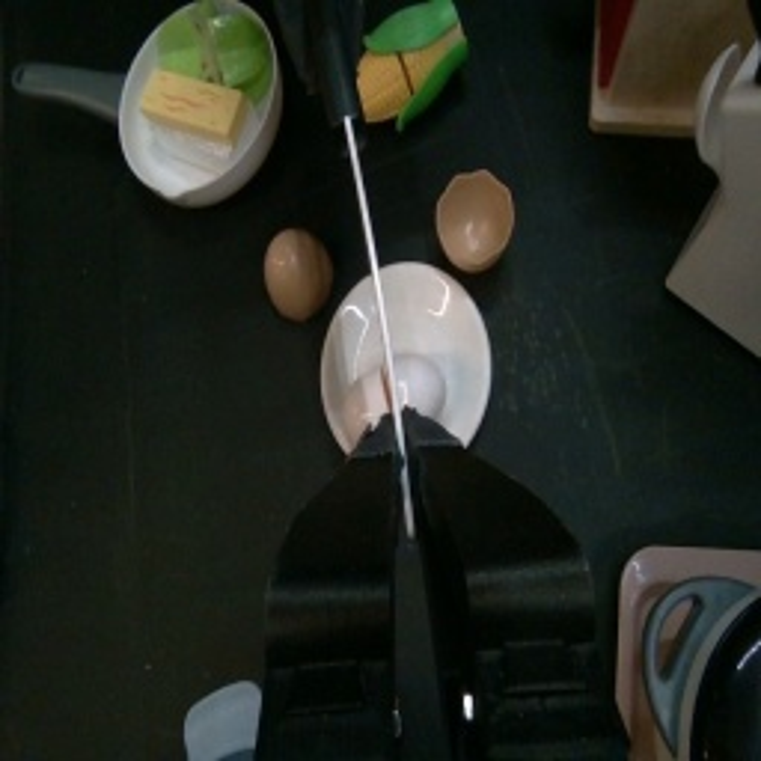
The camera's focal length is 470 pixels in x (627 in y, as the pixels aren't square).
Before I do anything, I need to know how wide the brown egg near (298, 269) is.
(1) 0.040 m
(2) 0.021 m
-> (1) 0.040 m
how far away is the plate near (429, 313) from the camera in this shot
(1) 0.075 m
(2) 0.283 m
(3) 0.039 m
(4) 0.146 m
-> (2) 0.283 m
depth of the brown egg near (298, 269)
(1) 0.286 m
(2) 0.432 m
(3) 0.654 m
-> (1) 0.286 m
